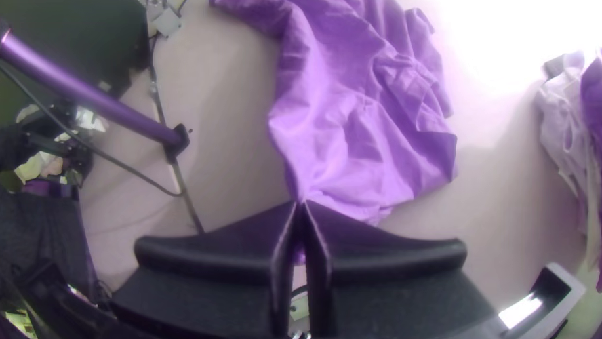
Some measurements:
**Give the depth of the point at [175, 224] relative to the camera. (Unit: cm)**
~31.7 centimeters

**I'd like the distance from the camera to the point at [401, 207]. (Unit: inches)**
~9.4 inches

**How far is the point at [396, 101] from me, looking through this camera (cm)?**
~25.6 centimeters

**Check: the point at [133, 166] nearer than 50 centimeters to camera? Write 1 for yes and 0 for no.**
1

